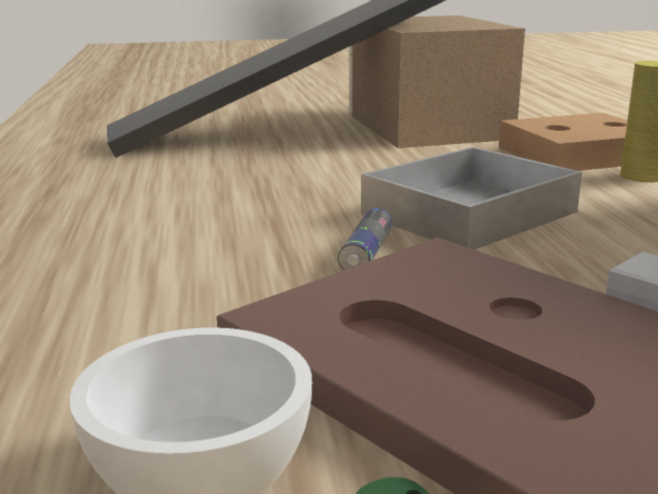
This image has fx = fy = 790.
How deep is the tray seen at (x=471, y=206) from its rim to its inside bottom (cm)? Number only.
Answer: 1.9
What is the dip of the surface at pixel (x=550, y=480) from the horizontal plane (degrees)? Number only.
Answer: 0
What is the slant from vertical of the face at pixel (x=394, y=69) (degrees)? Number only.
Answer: 0
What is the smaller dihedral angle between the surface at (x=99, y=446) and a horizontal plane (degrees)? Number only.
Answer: 88
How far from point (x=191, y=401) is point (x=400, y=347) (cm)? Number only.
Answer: 7.4
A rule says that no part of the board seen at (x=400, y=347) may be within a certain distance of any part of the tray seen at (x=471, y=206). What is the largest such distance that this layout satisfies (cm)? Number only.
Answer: 2.0
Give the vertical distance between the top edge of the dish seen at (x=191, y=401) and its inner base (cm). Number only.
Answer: 2.3
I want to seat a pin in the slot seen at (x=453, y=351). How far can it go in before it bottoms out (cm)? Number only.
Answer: 0.7
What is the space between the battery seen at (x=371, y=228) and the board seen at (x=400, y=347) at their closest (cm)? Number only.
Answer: 0.9
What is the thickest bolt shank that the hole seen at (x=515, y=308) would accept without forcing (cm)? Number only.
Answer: 1.8
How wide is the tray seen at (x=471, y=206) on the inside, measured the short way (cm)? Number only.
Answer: 6.7
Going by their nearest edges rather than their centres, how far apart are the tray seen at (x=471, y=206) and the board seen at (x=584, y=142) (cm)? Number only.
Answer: 5.4
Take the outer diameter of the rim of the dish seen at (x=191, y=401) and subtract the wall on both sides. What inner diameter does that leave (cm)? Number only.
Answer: 5.3
